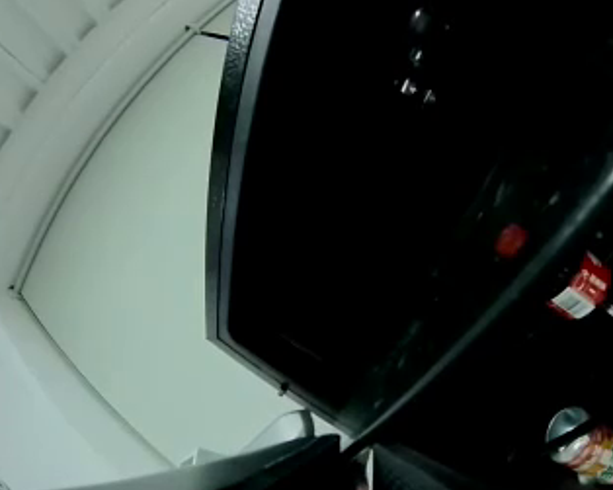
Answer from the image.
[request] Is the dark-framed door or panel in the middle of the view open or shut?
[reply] Open
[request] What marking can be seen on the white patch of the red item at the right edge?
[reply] It has a barcode of thin parallel lines.
[request] I need the actual distance from point (127, 61) to the can seen at (594, 451), not the on-screen one. Use m. No need to be exact.
[reply] 2.1
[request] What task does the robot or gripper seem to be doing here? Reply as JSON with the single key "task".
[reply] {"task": "reaching into an open dark cabinet or fridge holding drinks"}
